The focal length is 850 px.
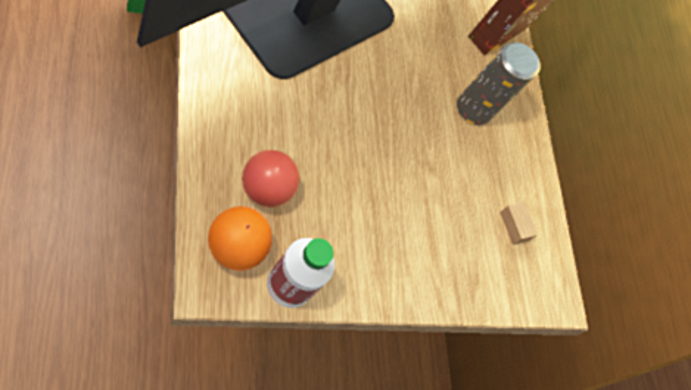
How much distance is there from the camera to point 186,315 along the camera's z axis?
0.918 meters

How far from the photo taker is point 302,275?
0.884 m

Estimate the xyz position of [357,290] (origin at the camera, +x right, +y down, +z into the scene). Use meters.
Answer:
(0.013, 0.111, 0.996)

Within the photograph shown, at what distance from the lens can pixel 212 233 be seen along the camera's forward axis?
915mm

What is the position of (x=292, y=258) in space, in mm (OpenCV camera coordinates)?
(-56, 66, 889)

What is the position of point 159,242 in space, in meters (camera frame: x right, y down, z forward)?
(-0.395, 0.100, 1.796)

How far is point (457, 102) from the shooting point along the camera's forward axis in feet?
3.753

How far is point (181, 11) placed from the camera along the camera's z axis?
2.972 ft

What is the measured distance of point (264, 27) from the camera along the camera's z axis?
1.086 meters

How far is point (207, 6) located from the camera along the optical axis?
3.070ft

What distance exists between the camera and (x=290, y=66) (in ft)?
3.527

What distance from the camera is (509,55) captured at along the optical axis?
1.036 m
